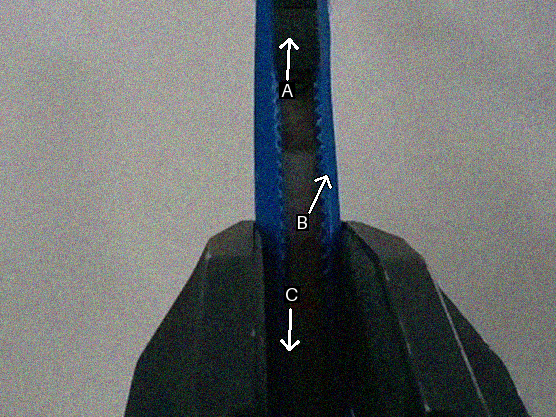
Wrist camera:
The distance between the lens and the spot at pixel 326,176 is 9.3 centimetres.
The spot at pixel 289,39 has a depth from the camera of 10.3 centimetres.
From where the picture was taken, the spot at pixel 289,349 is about 8.2 centimetres away.
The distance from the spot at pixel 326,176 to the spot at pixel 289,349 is 2.9 centimetres.
